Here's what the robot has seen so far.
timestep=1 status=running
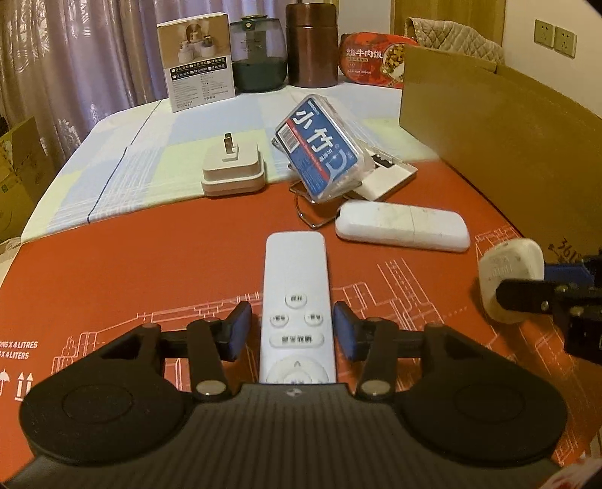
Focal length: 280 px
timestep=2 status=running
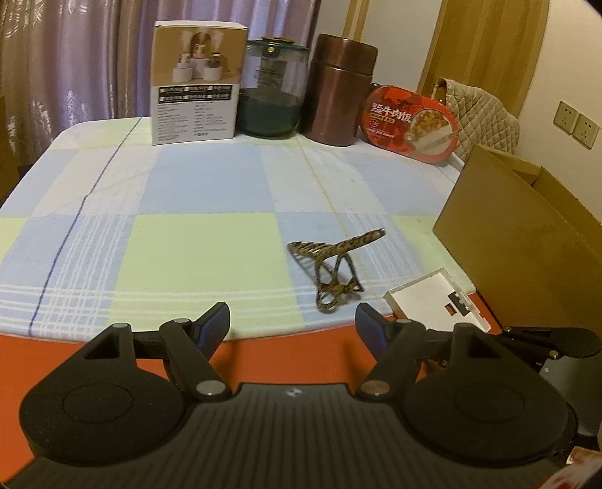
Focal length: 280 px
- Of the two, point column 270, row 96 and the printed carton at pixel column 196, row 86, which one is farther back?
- Of point column 270, row 96 and the printed carton at pixel column 196, row 86, the one farther from the camera is point column 270, row 96.
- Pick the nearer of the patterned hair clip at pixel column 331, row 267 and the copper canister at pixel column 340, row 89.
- Between the patterned hair clip at pixel column 331, row 267 and the copper canister at pixel column 340, row 89, the lens is nearest to the patterned hair clip.
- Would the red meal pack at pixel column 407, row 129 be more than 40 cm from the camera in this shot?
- Yes.
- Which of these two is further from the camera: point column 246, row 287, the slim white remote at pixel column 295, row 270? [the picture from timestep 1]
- Between point column 246, row 287 and the slim white remote at pixel column 295, row 270, the greater distance from the camera belongs to point column 246, row 287.
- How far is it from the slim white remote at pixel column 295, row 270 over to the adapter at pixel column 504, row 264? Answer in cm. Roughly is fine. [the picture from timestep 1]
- The Euclidean distance from the slim white remote at pixel column 295, row 270 to the adapter at pixel column 504, row 264 measures 13 cm.
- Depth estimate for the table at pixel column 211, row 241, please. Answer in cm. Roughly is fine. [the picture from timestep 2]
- The distance from the camera to the table at pixel column 211, row 241 is 25 cm.
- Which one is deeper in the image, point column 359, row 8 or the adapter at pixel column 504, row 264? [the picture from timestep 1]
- As for the adapter at pixel column 504, row 264 and point column 359, row 8, the farther away is point column 359, row 8.
